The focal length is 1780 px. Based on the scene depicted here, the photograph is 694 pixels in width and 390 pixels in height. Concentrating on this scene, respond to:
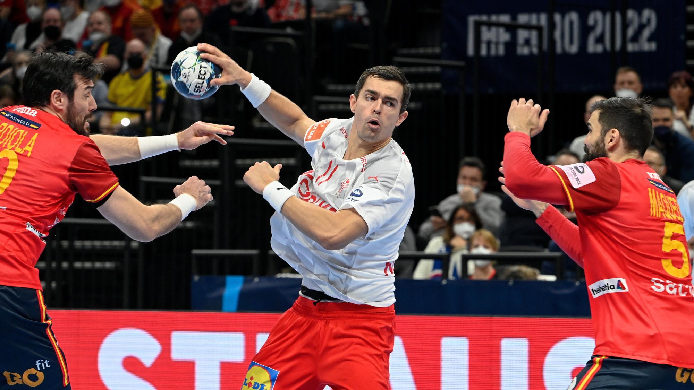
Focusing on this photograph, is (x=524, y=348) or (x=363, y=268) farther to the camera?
(x=524, y=348)

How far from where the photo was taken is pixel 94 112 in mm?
21875

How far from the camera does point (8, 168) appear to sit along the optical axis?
8.86 meters

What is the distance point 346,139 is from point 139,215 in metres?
1.45

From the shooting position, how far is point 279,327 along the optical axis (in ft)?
32.0

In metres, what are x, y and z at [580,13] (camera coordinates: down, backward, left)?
(-2.38, -23.28, -3.05)

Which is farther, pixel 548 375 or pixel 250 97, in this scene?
pixel 548 375

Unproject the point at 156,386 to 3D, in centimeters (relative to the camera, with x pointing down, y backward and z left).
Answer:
(147, -1366, 147)

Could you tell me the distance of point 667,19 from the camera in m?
22.5

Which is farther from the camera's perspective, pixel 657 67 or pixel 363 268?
pixel 657 67

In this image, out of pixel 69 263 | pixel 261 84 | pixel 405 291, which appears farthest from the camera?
pixel 69 263

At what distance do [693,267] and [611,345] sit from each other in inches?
250

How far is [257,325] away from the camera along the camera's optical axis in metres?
13.5

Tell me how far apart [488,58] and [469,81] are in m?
0.71

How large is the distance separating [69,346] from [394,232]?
4965mm

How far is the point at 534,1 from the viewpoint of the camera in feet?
77.7

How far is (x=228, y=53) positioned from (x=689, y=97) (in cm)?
574

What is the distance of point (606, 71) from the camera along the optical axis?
2306cm

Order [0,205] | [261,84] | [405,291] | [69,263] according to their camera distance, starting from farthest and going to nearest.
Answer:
[69,263] > [405,291] > [261,84] > [0,205]

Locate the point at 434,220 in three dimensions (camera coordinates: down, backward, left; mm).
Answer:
(277, -19453, -960)

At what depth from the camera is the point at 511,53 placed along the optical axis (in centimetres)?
2323

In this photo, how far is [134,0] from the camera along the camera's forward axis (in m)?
27.2

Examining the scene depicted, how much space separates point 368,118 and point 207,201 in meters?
1.14
